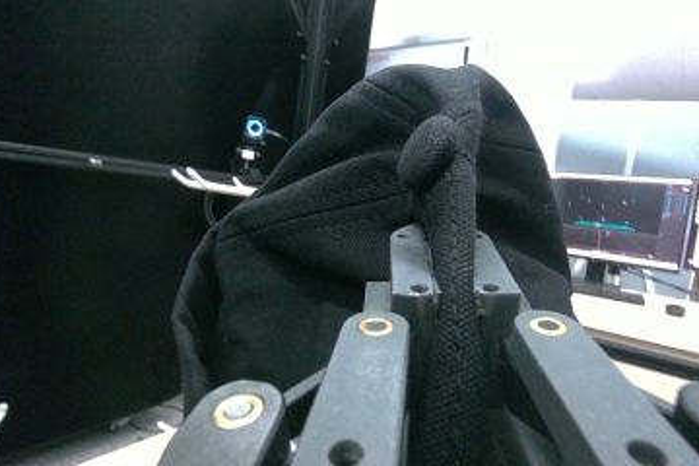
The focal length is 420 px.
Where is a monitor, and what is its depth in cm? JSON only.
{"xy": [624, 212], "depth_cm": 163.8}
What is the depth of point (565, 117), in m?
2.031
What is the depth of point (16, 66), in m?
0.958
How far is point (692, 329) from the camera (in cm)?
123.5
